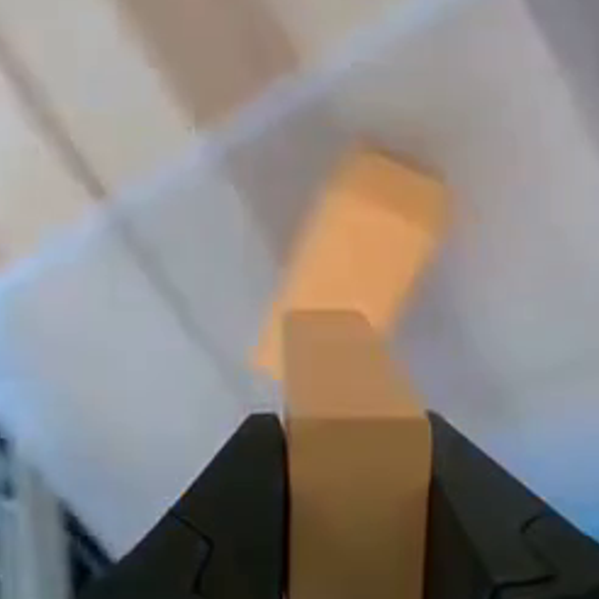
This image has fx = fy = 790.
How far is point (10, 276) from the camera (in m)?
0.274
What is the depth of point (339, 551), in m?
0.083
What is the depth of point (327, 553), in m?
0.083
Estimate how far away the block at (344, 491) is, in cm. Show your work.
Actual span ≈ 1.4 cm
Edge pixels: (291, 492), (427, 490)
Apparent span = √((427 - 291)² + (492 - 490)²) = 136 px
Distance = focal length × actual span / apparent span = 790 × 1.4 / 136 = 8.1 cm
